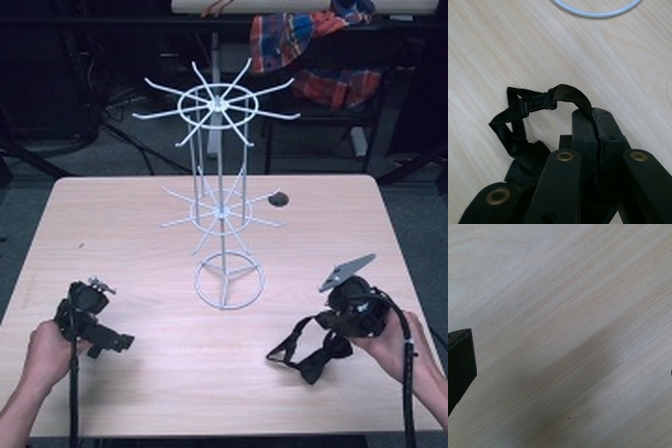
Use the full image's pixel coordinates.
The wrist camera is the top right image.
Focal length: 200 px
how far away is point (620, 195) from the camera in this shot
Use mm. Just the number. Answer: 78
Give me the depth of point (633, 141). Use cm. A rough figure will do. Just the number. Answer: 20
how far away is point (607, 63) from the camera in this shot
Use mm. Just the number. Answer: 214
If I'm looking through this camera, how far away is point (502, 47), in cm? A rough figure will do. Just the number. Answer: 22
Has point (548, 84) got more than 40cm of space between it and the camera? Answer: no
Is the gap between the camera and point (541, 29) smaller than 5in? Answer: no
